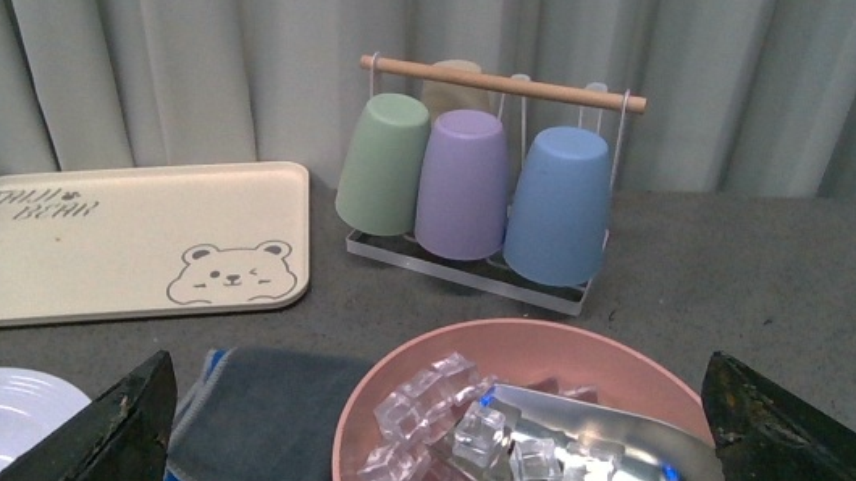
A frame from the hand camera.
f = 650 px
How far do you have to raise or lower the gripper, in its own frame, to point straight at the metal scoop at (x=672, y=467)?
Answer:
Down by 18.3 cm
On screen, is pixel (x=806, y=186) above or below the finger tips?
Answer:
Above
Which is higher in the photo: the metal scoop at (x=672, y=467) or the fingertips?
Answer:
The fingertips
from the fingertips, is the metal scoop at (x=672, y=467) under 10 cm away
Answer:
No
